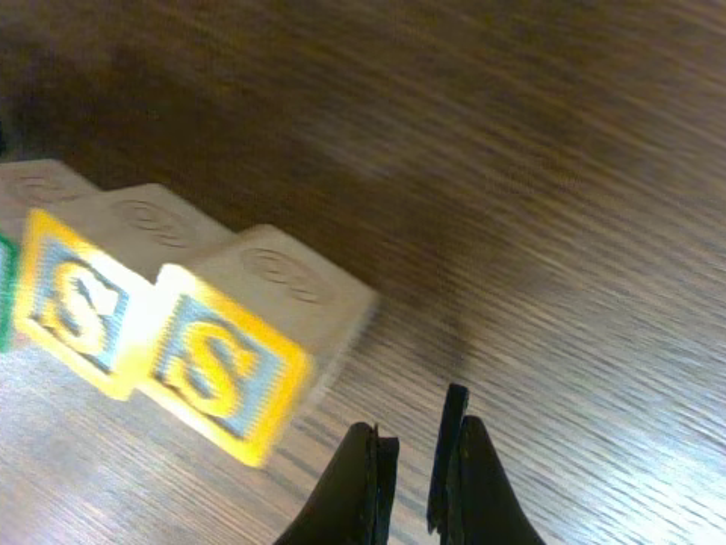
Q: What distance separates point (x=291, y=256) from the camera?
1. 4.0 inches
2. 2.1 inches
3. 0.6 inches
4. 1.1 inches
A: 1
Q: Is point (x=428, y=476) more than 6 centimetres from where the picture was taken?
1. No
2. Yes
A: 2
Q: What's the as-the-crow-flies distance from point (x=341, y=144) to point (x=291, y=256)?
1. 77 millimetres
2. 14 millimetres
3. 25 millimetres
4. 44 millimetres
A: 3
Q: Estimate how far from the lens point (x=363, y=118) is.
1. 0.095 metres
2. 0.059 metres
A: 1
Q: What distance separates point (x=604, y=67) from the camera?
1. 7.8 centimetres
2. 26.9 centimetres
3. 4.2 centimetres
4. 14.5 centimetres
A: 1
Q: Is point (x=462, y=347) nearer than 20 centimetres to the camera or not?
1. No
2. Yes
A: 2
